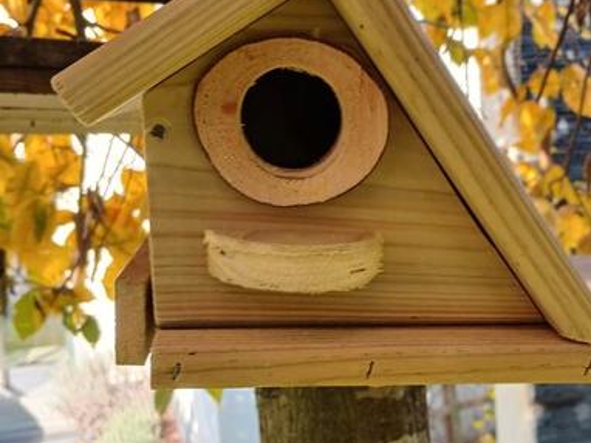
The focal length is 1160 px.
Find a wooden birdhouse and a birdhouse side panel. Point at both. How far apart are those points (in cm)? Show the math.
Wooden birdhouse: at (344, 197), depth: about 47.0 cm
Birdhouse side panel: at (358, 219), depth: about 47.2 cm
Difference in the image plane: about 1.0 cm
Depth difference = 47.2 - 47.0 = 0.2 cm
Distance = sqrt(difference in the image plane^2 + depth difference^2) = sqrt(1.0^2 + 0.2^2) = 1.0 cm
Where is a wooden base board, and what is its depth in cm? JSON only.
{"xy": [379, 358], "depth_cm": 44.6}
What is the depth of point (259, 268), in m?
0.453
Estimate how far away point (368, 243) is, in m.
0.460
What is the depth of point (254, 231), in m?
0.464
